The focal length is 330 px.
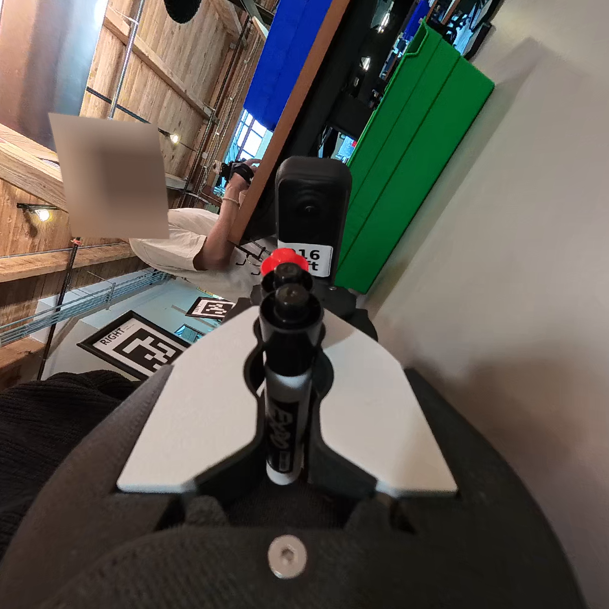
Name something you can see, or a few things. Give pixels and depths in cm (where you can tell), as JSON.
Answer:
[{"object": "seated person", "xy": [187, 244], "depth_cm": 103.7}, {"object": "red cap", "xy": [277, 261]}, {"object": "black marker", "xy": [286, 404], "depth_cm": 10.8}]

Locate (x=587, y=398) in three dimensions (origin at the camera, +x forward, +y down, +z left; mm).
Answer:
(113, 33, -95)

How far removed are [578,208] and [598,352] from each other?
84mm

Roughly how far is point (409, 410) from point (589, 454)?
0.069 meters

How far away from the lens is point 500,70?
0.407 metres

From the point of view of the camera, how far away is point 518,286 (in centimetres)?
17.7

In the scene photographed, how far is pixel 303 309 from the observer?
3.50 inches

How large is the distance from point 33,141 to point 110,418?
2.885 m

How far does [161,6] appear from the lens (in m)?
3.960

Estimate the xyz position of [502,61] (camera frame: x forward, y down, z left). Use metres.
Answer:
(0.419, -0.279, -0.228)

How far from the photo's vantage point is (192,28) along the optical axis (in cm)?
472.7

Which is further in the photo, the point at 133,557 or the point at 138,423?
the point at 138,423

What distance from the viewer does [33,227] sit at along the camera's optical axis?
3540 mm

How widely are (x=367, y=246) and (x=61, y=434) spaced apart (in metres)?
0.385

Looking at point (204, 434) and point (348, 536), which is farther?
point (204, 434)

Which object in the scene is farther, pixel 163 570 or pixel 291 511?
pixel 291 511

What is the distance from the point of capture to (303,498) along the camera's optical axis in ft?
0.800

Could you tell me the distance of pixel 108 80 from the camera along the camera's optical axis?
3.666 metres
